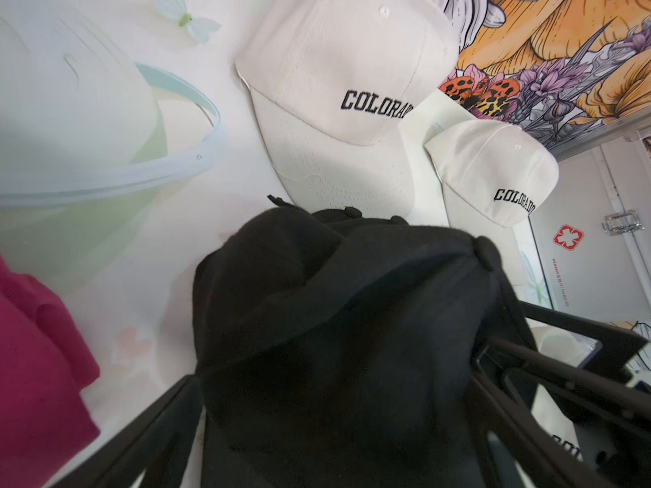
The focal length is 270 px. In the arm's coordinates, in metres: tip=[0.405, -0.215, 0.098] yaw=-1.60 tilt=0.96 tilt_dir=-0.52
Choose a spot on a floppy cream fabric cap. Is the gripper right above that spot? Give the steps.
Floppy cream fabric cap: at (340, 65)
Spot straight below the gripper: (250, 368)
Offset right in the picture: about 0.028 m
Offset up in the picture: about 0.196 m
Picture right, in the arm's axes = (cos(yaw), sin(yaw)) = (cos(-1.60), sin(-1.60)) = (-0.029, -1.000)
Picture up, in the arm's axes = (-sin(yaw), cos(yaw)) = (1.000, -0.029)
Move = offset right * picture right + offset up * picture up = 0.028 * (-0.029, -1.000) + 0.196 * (1.000, -0.029) = (0.195, -0.034) m
Goal = tip + move = (0.405, -0.215) + (0.195, -0.034) = (0.600, -0.249) m
Distance to move = sqrt(0.195^2 + (-0.034)^2) = 0.198 m
Lined up (within 0.02 m)? 0.198 >= 0.02, so no
